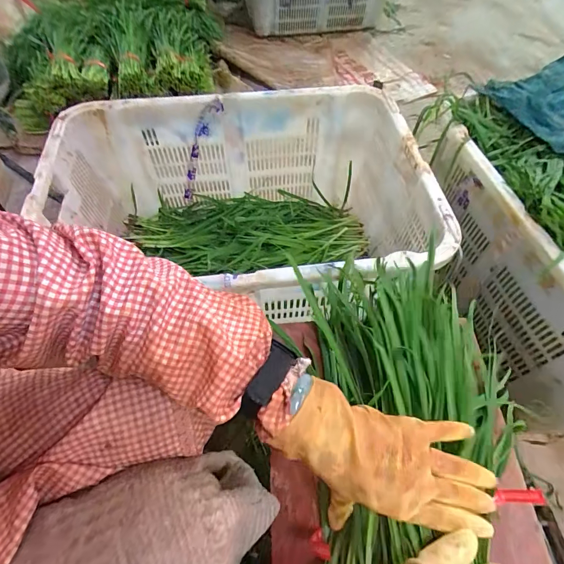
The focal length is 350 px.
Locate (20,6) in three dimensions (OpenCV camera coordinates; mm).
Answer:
(-1394, -1468, 1852)

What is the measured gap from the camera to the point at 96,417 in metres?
0.294

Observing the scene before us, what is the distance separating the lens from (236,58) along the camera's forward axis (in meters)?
1.543

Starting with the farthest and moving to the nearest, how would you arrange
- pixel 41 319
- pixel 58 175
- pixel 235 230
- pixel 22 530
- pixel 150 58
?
pixel 150 58, pixel 235 230, pixel 58 175, pixel 22 530, pixel 41 319

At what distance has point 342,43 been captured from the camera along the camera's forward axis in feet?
5.365

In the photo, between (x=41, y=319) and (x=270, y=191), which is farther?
(x=270, y=191)

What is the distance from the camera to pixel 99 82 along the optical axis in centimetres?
125.1

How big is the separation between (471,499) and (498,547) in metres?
0.092

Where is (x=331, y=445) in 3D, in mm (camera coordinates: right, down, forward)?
(42, 140, 297)

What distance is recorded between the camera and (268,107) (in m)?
0.773

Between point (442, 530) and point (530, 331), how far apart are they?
468 millimetres

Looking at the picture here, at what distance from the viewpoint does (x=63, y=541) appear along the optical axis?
264mm

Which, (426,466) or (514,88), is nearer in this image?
(426,466)

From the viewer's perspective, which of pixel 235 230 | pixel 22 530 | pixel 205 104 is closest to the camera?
pixel 22 530

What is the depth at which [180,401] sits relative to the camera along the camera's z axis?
0.289 metres

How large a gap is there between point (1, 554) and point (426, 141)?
94.4cm

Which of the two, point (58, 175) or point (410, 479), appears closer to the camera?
point (410, 479)

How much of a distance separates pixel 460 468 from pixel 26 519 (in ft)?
1.187

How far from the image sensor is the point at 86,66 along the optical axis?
49.75 inches

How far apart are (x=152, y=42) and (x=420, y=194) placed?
1.215 meters

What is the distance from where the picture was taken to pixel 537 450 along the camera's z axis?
2.383 ft

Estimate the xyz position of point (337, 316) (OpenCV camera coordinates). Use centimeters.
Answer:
(7.0, 4.4, 44.0)

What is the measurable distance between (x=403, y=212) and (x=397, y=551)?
0.567m
